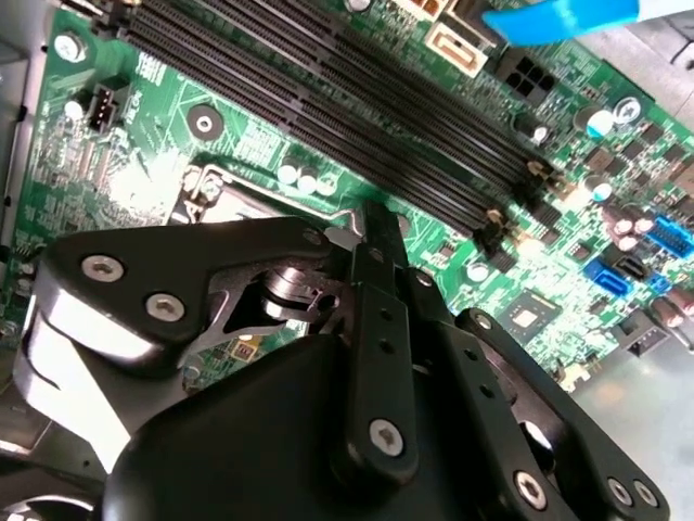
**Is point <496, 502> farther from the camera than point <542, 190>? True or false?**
false

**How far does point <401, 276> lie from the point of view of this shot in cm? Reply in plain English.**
Seen from the camera, point <401, 276> lies at a depth of 12.7 cm.

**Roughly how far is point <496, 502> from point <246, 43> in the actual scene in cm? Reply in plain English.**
In the real scene, point <496, 502> and point <246, 43> are separated by 12.9 cm, point to point.

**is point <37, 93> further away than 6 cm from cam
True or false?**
true

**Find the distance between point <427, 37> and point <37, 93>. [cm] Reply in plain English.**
In the real scene, point <427, 37> and point <37, 93> are separated by 13.1 cm, point to point.

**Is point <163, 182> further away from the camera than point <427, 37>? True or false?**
true

